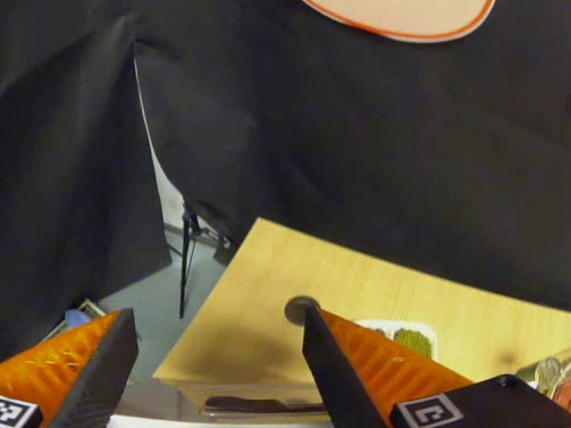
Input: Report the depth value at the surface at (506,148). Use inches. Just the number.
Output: 16.4
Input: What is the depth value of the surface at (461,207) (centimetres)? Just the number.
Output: 53.1
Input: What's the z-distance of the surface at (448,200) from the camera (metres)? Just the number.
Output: 0.537
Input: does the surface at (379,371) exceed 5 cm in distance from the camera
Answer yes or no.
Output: Yes.
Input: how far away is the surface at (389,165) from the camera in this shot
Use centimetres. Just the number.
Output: 55.0
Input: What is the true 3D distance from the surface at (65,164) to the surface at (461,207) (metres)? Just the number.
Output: 0.716
